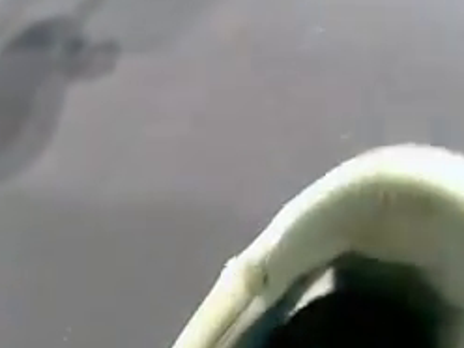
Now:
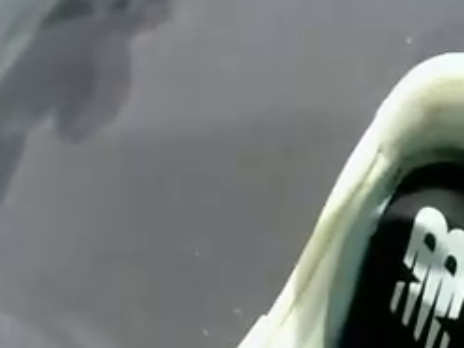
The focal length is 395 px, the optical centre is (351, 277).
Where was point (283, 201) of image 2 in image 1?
[168, 305]
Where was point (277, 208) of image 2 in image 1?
[160, 312]
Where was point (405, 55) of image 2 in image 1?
[337, 158]
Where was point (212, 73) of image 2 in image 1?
[132, 143]
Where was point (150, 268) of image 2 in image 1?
[25, 344]
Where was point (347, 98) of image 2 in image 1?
[261, 198]
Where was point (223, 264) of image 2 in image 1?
out of view
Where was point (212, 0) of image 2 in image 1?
[157, 63]
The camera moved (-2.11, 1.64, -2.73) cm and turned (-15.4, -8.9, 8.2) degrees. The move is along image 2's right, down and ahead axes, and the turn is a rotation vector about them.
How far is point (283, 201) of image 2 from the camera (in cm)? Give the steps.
Same point in image 1: (168, 305)
Lens distortion: too large to triangulate
Estimated depth ≈ 19.9 cm
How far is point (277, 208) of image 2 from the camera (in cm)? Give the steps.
Same point in image 1: (160, 312)
Lens distortion: too large to triangulate
Estimated depth ≈ 19.9 cm
